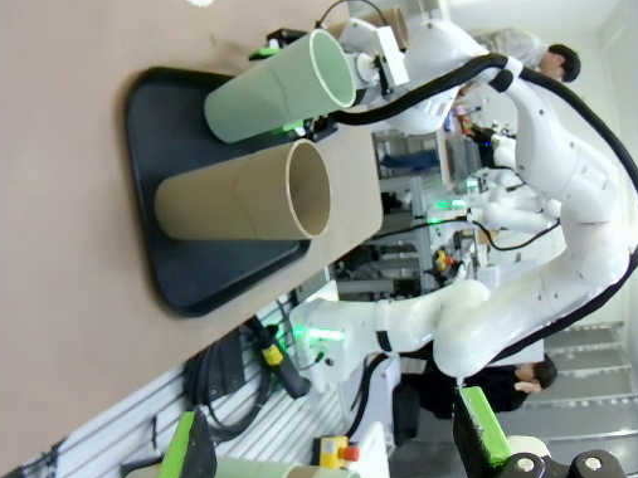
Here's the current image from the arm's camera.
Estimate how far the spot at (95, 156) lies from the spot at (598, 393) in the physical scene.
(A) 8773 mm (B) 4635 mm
B
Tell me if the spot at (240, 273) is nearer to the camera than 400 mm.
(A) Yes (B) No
B
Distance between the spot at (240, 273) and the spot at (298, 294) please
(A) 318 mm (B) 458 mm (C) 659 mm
B
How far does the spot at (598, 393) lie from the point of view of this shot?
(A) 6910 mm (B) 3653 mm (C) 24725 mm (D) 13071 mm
B
